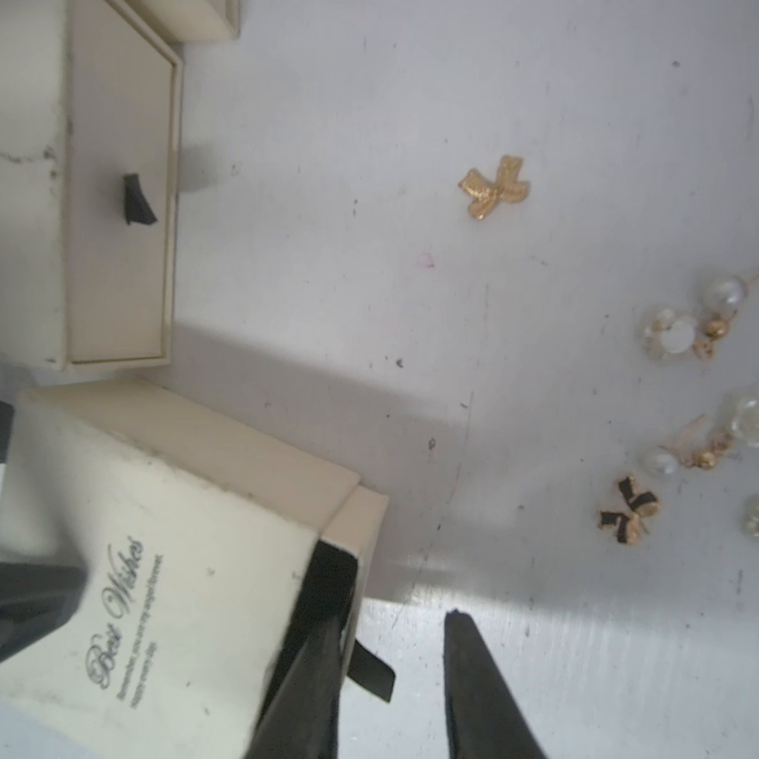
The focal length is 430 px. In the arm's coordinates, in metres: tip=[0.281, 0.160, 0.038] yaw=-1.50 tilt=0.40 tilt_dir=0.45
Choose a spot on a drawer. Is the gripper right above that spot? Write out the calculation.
Drawer: pixel (370, 513)
Going straight down, the gripper lands at: (385, 569)
Offset right in the image ≈ -0.003 m
Offset up in the image ≈ 0.021 m
Image right, in the arm's axes = (cos(yaw), sin(yaw)) = (cos(-1.50), sin(-1.50)) = (0.071, -0.997)
Image up, in the arm's axes = (-sin(yaw), cos(yaw)) = (0.997, 0.071)
Move = offset right × image right + offset up × image up = -0.003 × (0.071, -0.997) + 0.021 × (0.997, 0.071) = (0.021, 0.004) m
Goal = tip + move = (0.281, 0.160) + (0.021, 0.004) = (0.302, 0.164) m
Distance to move = √(0.021² + 0.004²) = 0.021 m
Lined up (within 0.02 m)? 0.021 ≥ 0.02, so no
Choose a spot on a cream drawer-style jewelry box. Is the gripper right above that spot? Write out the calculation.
Cream drawer-style jewelry box: pixel (158, 558)
Going straight down, the gripper lands at: (385, 569)
Offset right in the image ≈ -0.047 m
Offset up in the image ≈ 0.016 m
Image right, in the arm's axes = (cos(yaw), sin(yaw)) = (cos(-1.50), sin(-1.50)) = (0.071, -0.997)
Image up, in the arm's axes = (-sin(yaw), cos(yaw)) = (0.997, 0.071)
Move = offset right × image right + offset up × image up = -0.047 × (0.071, -0.997) + 0.016 × (0.997, 0.071) = (0.013, 0.048) m
Goal = tip + move = (0.281, 0.160) + (0.013, 0.048) = (0.294, 0.208) m
Distance to move = √(0.013² + 0.048²) = 0.050 m
Lined up (within 0.02 m)? 0.050 ≥ 0.02, so no
